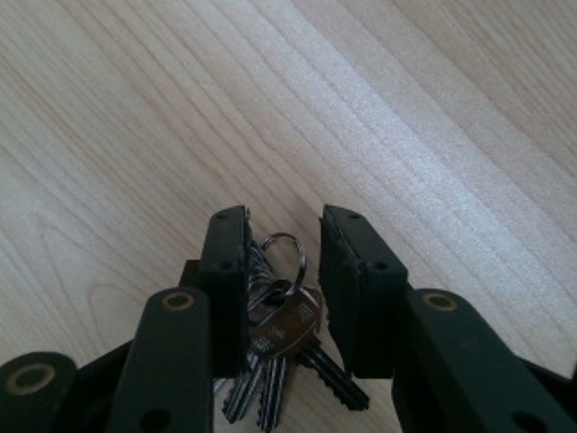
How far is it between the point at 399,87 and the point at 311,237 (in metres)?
0.053

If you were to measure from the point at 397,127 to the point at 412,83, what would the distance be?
13mm

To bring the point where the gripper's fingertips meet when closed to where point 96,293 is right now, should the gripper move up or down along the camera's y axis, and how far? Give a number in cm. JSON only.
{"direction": "down", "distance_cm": 1.8}

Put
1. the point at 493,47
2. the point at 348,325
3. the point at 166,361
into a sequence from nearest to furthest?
1. the point at 166,361
2. the point at 348,325
3. the point at 493,47

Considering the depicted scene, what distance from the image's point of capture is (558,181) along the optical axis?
4.81 inches

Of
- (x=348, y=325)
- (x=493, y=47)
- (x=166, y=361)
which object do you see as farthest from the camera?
(x=493, y=47)

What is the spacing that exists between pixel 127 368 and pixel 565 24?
0.144 meters

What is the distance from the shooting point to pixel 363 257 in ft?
0.255

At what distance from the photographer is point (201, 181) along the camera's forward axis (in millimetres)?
125

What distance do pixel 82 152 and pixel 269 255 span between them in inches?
2.83

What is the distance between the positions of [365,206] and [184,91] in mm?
68

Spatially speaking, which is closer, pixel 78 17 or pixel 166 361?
pixel 166 361

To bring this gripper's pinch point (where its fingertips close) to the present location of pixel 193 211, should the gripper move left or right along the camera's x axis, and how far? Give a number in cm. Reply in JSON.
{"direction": "left", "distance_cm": 2.9}

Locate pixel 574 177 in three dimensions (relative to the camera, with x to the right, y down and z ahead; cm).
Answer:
(8.3, -1.1, 12.2)

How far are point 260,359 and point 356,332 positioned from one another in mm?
56

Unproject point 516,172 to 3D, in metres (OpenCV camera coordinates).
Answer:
(0.067, -0.013, 0.122)

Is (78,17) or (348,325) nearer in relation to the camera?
(348,325)

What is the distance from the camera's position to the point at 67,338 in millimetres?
129

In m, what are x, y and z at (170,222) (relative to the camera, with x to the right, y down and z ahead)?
(-0.039, 0.002, 0.126)

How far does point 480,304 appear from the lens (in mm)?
125

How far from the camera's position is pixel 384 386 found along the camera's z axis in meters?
0.127

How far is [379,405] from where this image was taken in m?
0.127

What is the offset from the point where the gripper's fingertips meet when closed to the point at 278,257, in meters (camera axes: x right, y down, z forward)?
(-0.001, 0.004, 0.013)

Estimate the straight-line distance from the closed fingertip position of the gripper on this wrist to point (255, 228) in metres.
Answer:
0.016

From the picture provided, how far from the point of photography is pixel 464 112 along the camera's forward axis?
0.400 feet

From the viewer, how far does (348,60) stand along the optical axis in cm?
12.2
